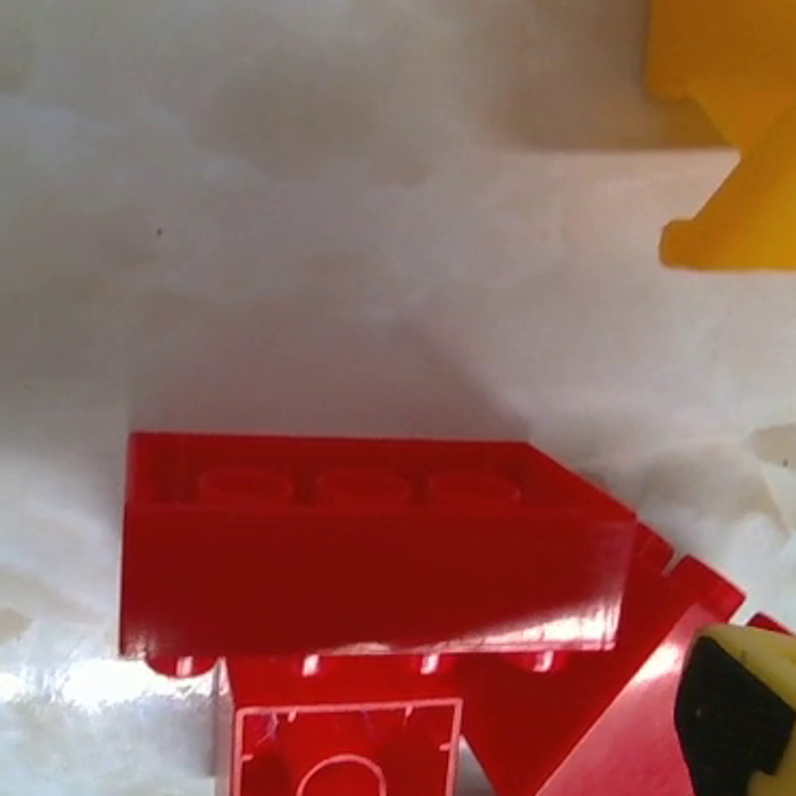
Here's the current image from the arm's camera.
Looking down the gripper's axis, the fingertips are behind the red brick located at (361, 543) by 1.1 cm.
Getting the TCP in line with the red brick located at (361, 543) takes 0.9 cm right and 0.8 cm up.
